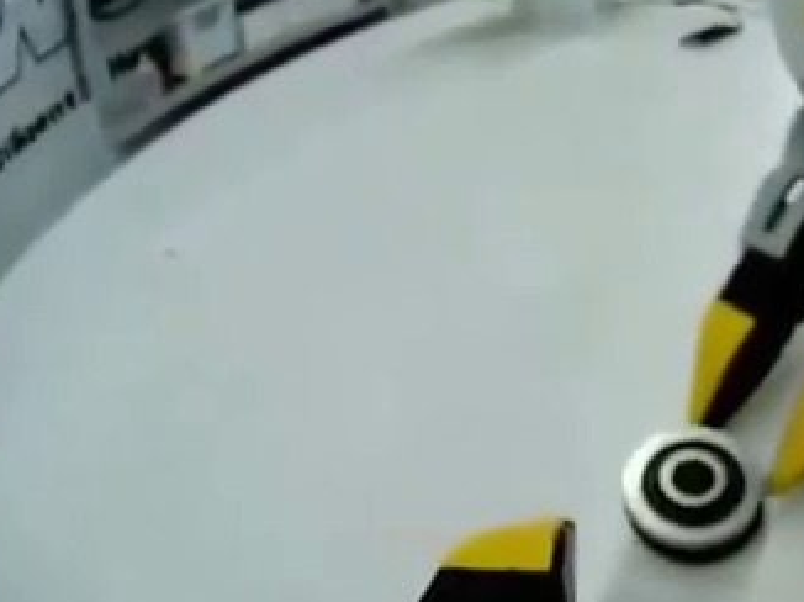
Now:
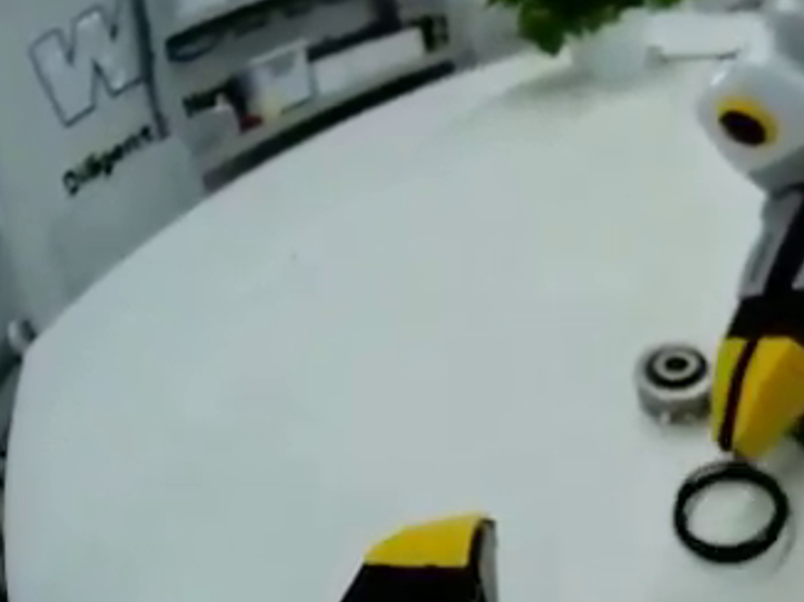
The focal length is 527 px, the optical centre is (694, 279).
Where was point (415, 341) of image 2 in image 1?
[296, 396]
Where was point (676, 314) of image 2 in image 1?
[669, 360]
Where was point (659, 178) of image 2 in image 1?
[622, 144]
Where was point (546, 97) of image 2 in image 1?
[488, 42]
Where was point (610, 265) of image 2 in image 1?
[563, 274]
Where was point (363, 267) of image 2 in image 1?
[244, 270]
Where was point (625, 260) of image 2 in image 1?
[584, 266]
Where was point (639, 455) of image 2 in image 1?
out of view
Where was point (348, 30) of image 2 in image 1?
out of view
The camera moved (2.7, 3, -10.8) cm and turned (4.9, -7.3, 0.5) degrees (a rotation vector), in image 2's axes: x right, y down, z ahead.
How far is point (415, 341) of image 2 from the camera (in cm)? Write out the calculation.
Same point in image 1: (296, 396)
Lens distortion: too large to triangulate
Depth by eye ≈ 30.4 cm
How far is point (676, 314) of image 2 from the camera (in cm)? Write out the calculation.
Same point in image 1: (669, 360)
Lens distortion: small
Without the rotation = (669, 360) rotated by (-4.9, 7.3, -0.5) degrees = (737, 407)
Parallax in y = 407 - 314 = 93 px
Pixels from centre = 407 - 279 = 128 px
Depth = (focal length * move down - pixels from centre * move ahead) / parallax = (527 * 3 - 128 * (-10.8)) / 93 = (1581 - (-1382.4)) / 93 = 2963.4 / 93 = 31.9 cm
